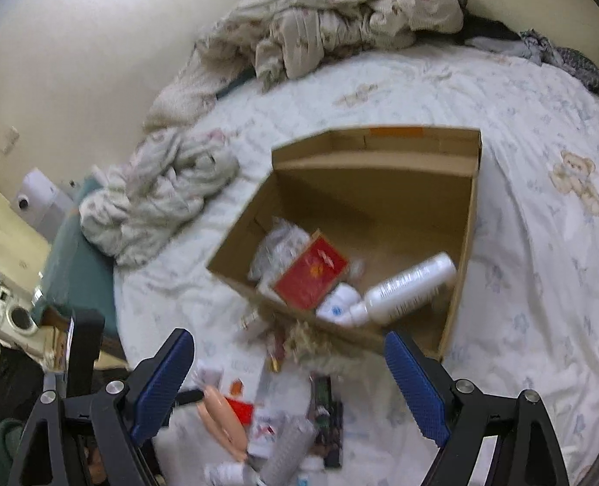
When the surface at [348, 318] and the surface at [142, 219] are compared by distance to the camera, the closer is the surface at [348, 318].
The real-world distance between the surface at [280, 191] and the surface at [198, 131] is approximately 91.2cm.
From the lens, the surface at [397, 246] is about 33.3cm away.
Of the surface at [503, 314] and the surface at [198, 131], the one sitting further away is the surface at [198, 131].
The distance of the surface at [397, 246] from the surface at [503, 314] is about 16.3cm.
